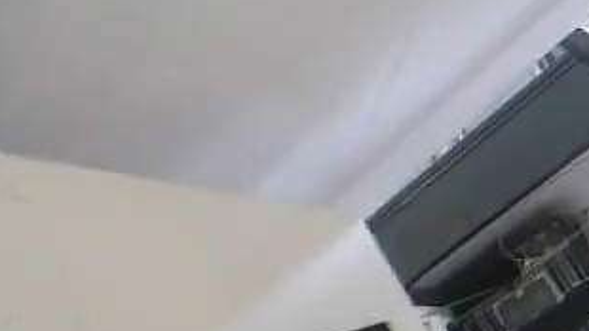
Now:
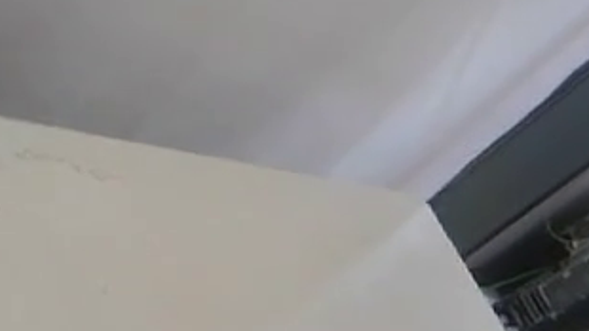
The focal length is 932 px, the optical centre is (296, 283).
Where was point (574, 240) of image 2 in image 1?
[526, 259]
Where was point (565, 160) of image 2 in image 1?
[516, 179]
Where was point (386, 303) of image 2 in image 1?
[315, 324]
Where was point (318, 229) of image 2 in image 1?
[244, 249]
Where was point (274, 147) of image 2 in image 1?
[203, 166]
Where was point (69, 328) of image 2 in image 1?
out of view
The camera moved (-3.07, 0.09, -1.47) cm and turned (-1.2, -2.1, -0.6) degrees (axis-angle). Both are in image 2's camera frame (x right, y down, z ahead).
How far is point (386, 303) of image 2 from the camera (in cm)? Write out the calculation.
In image 1: (315, 324)
Lens distortion: small
Corrected for the turn = (315, 324) rotated by (1.2, 2.1, 0.6) degrees = (349, 305)
Parallax in x = 349 - 386 = -37 px
Pixels from centre = 349 - 296 = 53 px
Depth = (focal length · move right - pixels from centre · move ahead) / parallax = (932 · (-3.07) - 53 · (-1.47)) / (-37) = (-2861.24 - (-77.91)) / (-37) = -2783.33 / (-37) = 75.2 cm
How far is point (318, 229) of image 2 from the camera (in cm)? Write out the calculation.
In image 1: (244, 249)
Lens distortion: small
Corrected for the turn = (244, 249) rotated by (1.2, 2.1, 0.6) degrees = (279, 229)
Parallax in x = 279 - 318 = -39 px
Pixels from centre = 279 - 296 = -17 px
Depth = (focal length · move right - pixels from centre · move ahead) / parallax = (932 · (-3.07) - (-17) · (-1.47)) / (-39) = (-2861.24 - 24.99) / (-39) = -2886.23 / (-39) = 74.0 cm
